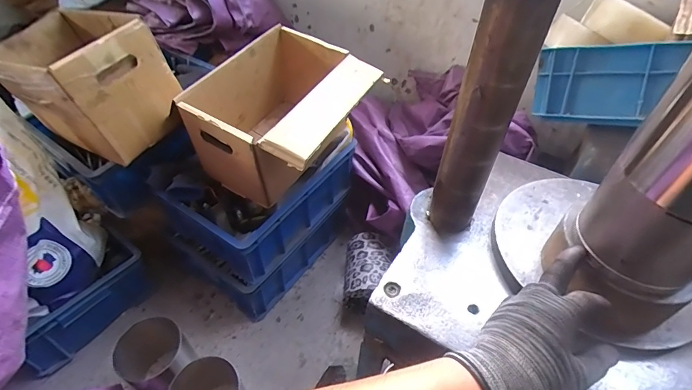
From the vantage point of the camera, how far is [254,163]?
2.404ft

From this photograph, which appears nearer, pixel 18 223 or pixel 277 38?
pixel 18 223

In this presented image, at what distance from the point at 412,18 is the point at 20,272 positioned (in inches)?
38.80

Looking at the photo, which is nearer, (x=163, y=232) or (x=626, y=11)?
(x=626, y=11)

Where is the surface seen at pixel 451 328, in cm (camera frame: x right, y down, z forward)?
(12.7, 16.0, 46.1)

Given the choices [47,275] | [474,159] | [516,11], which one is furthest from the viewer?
[47,275]

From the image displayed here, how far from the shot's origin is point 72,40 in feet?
2.72

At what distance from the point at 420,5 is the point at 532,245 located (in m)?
0.74

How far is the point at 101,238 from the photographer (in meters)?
0.93

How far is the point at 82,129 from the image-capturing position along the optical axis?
67.1 centimetres

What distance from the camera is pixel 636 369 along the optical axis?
0.43 metres

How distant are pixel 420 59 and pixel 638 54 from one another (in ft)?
1.89

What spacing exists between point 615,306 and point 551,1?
31.6cm

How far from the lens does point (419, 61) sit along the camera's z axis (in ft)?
3.59

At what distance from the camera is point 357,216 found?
1.10 metres

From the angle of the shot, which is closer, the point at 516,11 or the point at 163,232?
the point at 516,11

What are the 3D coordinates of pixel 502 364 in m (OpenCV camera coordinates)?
(0.138, 0.150, 0.340)

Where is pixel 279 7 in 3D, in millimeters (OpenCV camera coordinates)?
(-213, -598, 1228)

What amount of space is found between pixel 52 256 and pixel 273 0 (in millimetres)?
934

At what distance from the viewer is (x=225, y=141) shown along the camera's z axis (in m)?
0.70

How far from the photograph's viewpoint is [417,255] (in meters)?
0.54

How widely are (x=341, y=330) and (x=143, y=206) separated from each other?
1.797 ft

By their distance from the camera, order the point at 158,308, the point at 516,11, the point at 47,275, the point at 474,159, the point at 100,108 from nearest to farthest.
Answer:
the point at 516,11 < the point at 474,159 < the point at 100,108 < the point at 47,275 < the point at 158,308
